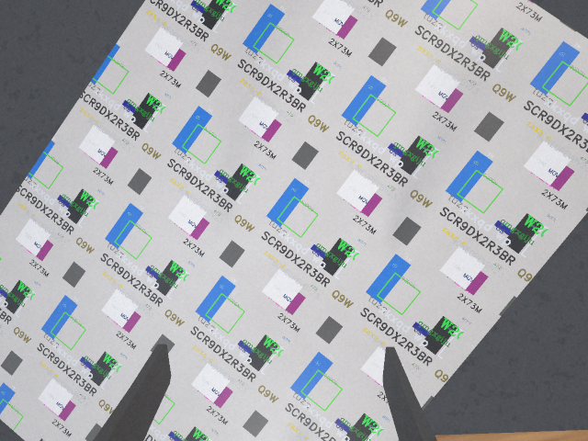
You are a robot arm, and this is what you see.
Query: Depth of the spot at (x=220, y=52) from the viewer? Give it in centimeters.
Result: 15.3 cm or so.
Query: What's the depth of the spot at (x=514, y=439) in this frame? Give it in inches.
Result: 5.7 in, roughly.
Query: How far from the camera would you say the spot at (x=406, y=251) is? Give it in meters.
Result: Estimated at 0.146 m.
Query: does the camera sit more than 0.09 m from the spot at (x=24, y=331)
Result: yes
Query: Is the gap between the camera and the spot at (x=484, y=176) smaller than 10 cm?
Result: no
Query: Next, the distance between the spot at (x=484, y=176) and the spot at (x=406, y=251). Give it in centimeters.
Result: Just about 4.5 cm.
